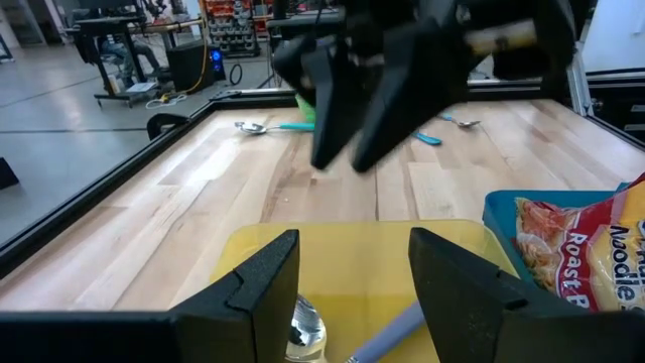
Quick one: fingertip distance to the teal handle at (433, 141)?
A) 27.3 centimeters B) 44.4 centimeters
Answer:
B)
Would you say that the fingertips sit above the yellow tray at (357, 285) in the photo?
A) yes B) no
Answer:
A)
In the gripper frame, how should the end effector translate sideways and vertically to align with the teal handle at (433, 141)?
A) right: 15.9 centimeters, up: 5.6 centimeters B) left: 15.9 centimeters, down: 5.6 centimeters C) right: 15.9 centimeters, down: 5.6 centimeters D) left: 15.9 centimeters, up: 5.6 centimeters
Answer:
C)
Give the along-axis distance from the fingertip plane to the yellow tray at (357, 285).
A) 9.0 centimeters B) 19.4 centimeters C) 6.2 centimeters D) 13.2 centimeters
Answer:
D)
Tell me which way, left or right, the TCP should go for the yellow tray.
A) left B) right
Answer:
B)
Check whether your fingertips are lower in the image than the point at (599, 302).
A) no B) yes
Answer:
A)
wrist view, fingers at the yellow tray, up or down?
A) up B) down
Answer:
B)
